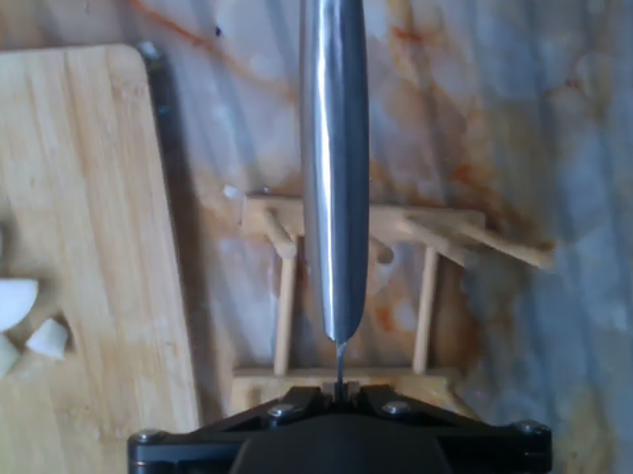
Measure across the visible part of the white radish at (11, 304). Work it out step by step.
True size ~ 2.5 cm
Endpoints: (11, 279), (11, 327)
Size in the image = 327 - 279 = 48 px
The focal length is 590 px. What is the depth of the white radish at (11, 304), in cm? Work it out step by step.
Depth = focal length * true size / size in the image = 590 * 2.5 / 48 = 30.7 cm
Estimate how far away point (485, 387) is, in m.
0.432
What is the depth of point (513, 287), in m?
0.423
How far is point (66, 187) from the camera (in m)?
0.316
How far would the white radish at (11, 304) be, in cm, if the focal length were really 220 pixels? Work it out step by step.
Depth = focal length * true size / size in the image = 220 * 2.5 / 48 = 11.5 cm
